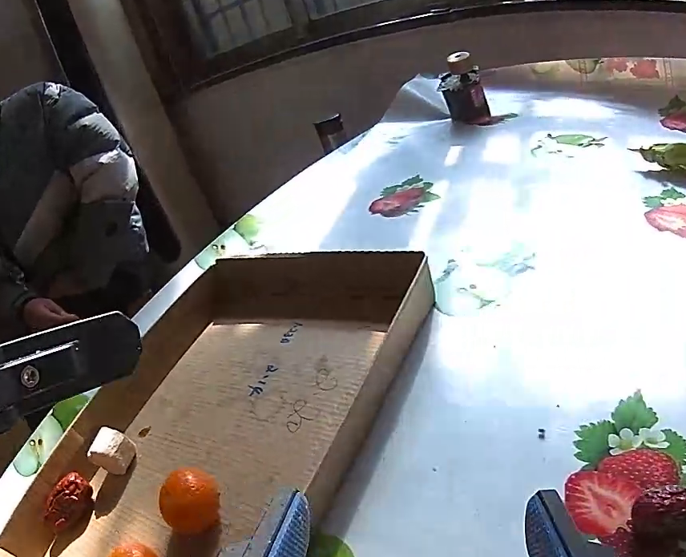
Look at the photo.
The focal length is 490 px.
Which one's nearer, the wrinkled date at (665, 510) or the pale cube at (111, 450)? Of the wrinkled date at (665, 510) and the pale cube at (111, 450), the one in front from the camera's view is the wrinkled date.
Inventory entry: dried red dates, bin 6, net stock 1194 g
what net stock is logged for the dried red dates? 1194 g
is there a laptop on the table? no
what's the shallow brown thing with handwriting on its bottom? an open cardboard box
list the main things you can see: cardboard box, orange fruit, wrinkled red dates, small whitish block, dark bottle, table with fruit-print cover, person in a puffy jacket, gripper parts
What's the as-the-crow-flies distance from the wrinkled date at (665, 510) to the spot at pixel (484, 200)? A string stretched from the wrinkled date at (665, 510) to the spot at pixel (484, 200) would measure 31.5 cm.
